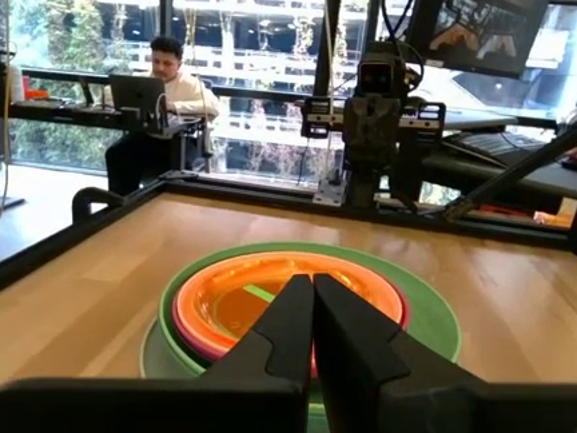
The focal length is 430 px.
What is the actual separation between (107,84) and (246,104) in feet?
3.119

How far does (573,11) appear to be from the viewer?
9.504 feet

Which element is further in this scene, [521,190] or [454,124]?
[454,124]

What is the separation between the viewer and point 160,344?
0.378 meters

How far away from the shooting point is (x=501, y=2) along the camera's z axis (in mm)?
1112

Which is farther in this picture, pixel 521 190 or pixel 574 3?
pixel 574 3

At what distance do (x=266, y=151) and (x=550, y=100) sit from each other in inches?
79.45

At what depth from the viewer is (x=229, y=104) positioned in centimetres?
299.5

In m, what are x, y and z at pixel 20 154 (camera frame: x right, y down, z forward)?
(-2.182, -0.505, 3.394)

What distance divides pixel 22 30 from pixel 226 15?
1.456 metres

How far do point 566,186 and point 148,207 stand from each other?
816mm

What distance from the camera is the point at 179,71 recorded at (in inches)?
93.29

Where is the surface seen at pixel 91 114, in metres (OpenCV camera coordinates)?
(-0.961, -0.497, 2.052)

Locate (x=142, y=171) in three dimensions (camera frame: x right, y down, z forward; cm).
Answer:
(-82.8, -25.2, 240.0)

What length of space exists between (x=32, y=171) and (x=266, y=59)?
230.8cm

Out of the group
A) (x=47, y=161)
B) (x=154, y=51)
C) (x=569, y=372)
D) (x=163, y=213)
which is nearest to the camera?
(x=569, y=372)

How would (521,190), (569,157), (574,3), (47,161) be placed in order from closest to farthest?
(521,190)
(569,157)
(574,3)
(47,161)

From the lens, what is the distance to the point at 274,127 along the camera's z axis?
3013 mm

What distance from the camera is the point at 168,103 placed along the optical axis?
2344 millimetres

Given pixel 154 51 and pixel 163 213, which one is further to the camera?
pixel 154 51

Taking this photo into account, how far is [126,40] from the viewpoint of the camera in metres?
2.900

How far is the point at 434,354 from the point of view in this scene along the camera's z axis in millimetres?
67

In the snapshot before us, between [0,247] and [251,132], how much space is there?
1.703 meters
